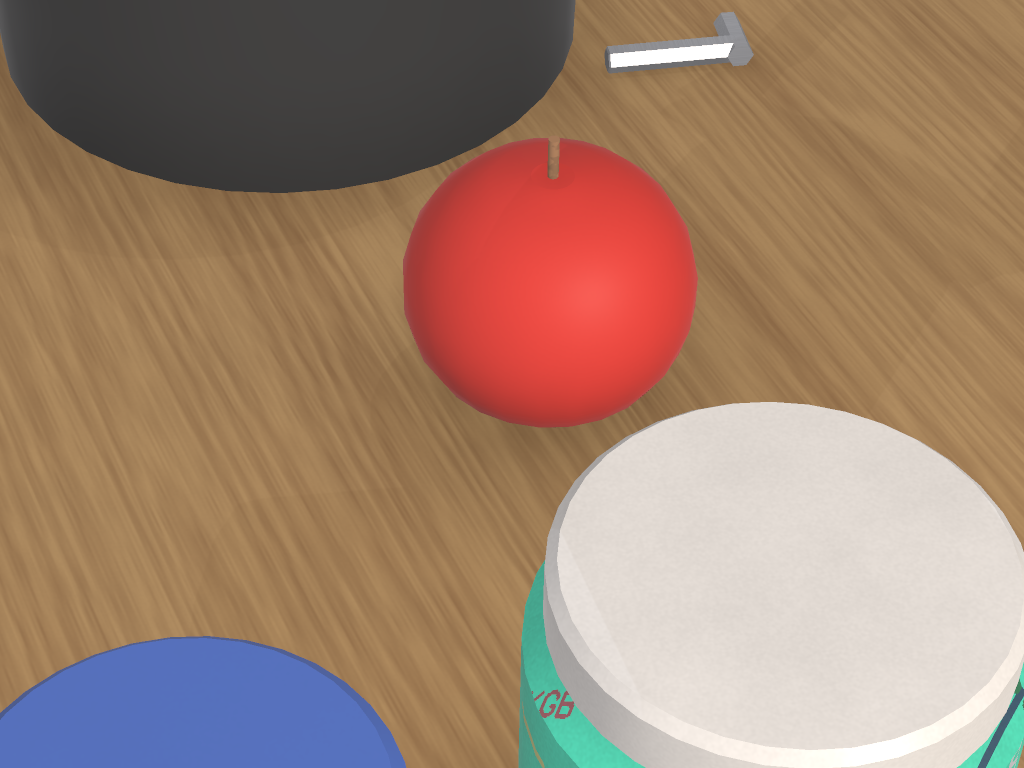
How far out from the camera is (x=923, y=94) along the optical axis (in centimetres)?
61.9

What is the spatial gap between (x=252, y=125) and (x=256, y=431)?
9.2 centimetres

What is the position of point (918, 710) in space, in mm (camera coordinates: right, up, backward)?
(62, -50, -339)

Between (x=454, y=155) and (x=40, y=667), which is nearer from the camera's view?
(x=40, y=667)

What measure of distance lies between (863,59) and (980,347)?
0.402ft

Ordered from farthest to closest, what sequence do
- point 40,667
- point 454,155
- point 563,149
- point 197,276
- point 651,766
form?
point 454,155
point 197,276
point 563,149
point 40,667
point 651,766

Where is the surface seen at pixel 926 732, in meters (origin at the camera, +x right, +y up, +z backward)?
(0.063, -0.053, -0.337)

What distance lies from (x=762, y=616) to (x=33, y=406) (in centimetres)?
23.2

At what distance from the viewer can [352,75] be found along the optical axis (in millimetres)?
561

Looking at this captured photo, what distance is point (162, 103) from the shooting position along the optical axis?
0.568 meters

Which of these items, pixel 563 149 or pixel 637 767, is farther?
pixel 563 149

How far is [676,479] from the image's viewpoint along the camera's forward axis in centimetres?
37.5

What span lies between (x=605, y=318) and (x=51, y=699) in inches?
9.00

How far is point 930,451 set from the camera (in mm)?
380

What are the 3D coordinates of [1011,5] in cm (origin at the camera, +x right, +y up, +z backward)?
(14.7, 11.2, -65.2)

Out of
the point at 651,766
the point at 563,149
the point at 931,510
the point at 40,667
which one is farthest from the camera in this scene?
the point at 563,149

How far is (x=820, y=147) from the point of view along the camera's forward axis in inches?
23.66

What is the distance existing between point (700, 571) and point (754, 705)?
0.028 m

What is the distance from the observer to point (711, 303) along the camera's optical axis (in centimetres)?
55.4

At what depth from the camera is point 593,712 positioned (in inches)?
13.81

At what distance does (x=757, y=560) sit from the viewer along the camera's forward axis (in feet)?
1.186
